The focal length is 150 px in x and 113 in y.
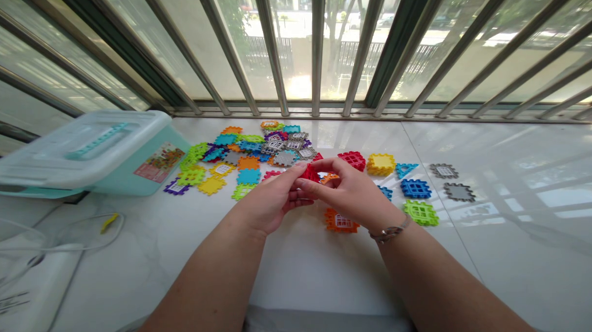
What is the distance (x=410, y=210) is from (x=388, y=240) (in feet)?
0.52

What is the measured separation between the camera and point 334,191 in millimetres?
194

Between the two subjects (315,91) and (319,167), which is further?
(315,91)

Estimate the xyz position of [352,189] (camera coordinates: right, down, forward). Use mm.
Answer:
(74, 40, 189)

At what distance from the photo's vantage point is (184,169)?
0.39m

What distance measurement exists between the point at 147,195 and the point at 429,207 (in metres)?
0.59

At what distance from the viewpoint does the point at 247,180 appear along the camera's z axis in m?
0.36

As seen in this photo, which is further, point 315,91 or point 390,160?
point 315,91

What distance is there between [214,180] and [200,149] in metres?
0.13

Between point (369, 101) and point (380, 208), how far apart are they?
501 mm

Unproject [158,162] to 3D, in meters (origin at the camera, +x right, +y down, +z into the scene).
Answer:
(-0.301, -0.009, 0.363)

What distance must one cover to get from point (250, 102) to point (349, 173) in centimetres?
44.2

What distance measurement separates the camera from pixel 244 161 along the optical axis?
0.39 metres

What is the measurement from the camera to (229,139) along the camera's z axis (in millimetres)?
434

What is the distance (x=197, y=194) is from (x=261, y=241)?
0.24 metres

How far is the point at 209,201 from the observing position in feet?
1.12

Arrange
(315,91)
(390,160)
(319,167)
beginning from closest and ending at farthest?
(319,167) → (390,160) → (315,91)

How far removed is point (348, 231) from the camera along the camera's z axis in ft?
0.80

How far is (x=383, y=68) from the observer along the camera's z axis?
403 mm

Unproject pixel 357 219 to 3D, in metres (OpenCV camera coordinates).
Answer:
(0.076, 0.087, 0.175)

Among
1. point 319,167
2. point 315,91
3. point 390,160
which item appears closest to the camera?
point 319,167

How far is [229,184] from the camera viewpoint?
36.1 centimetres
